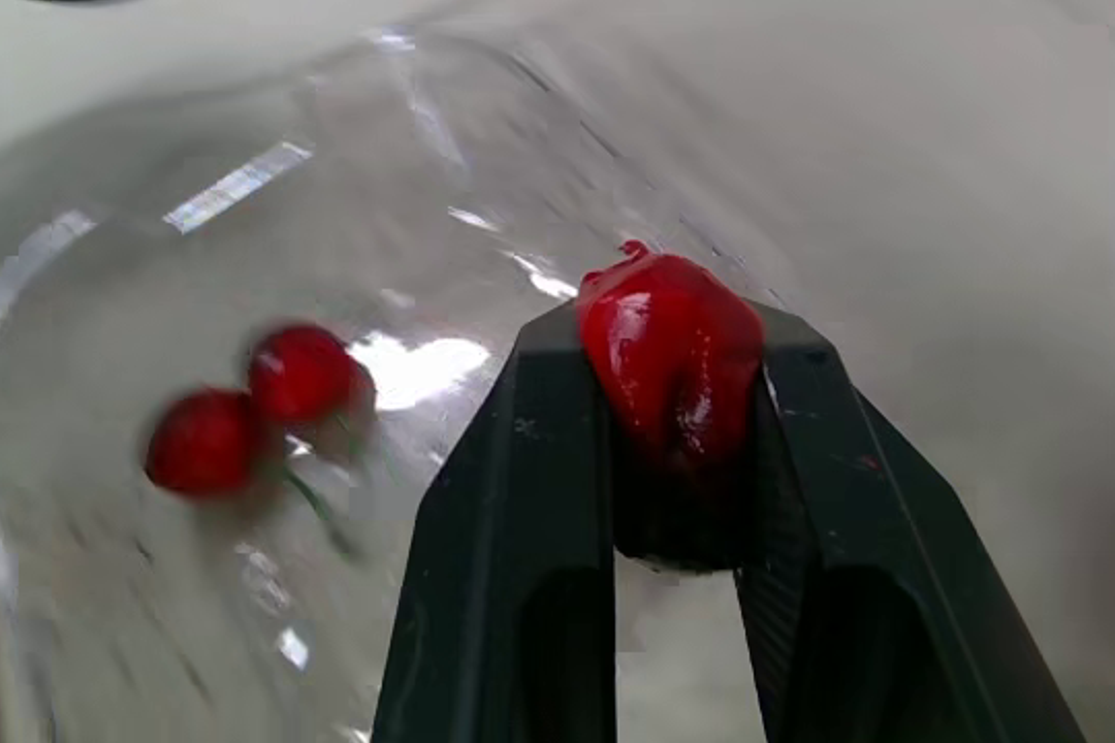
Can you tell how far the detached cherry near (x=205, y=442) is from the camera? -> Around 21.6cm.
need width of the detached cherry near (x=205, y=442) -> Around 2.7cm.
